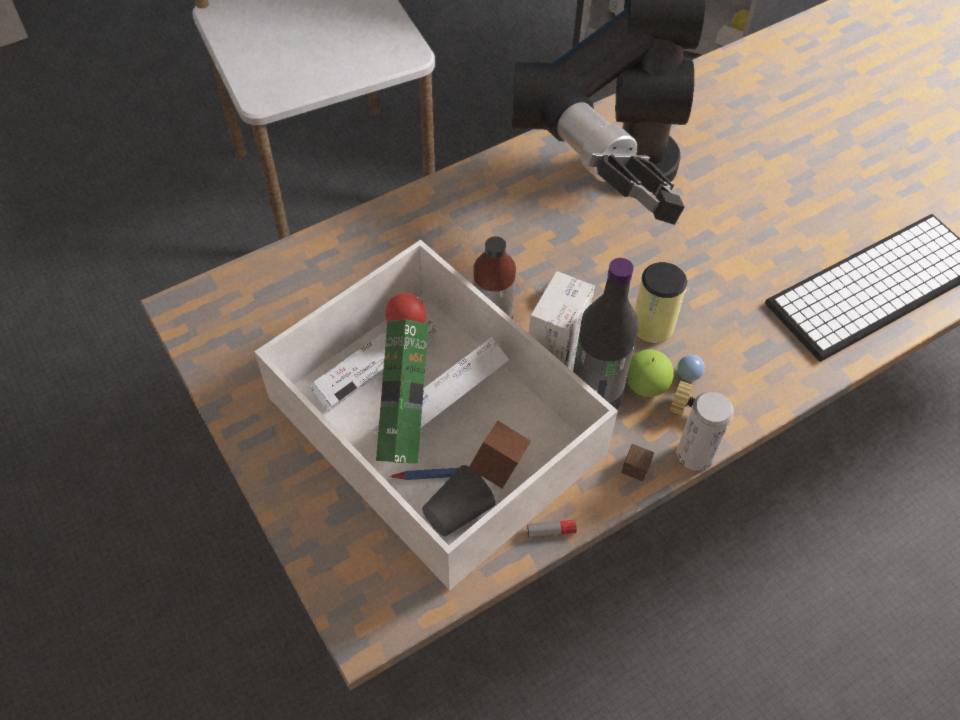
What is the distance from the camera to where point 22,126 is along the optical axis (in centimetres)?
268.8

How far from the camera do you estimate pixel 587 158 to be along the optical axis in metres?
1.478

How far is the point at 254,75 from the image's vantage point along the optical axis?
83.83 inches

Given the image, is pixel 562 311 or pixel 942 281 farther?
pixel 942 281

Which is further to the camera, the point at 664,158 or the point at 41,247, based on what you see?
the point at 41,247

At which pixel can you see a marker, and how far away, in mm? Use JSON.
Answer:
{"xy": [425, 474], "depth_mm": 1388}

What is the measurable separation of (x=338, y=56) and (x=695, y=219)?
36.54 inches

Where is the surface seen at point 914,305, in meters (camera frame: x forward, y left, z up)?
(1.563, -0.678, 0.085)

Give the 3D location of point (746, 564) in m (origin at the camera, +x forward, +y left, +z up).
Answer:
(2.014, -0.536, -0.411)

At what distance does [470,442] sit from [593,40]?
64.5 centimetres

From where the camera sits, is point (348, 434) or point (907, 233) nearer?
point (348, 434)

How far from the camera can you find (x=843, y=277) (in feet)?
5.213

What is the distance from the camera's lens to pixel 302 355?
4.754 ft

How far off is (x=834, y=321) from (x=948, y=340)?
3.142ft

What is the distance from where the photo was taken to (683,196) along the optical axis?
5.595 ft

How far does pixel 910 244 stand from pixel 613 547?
0.817 metres

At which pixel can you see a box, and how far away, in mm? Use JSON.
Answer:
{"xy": [459, 380], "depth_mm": 1377}

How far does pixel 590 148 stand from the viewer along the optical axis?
1.469 metres

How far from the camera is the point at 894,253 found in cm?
161.9
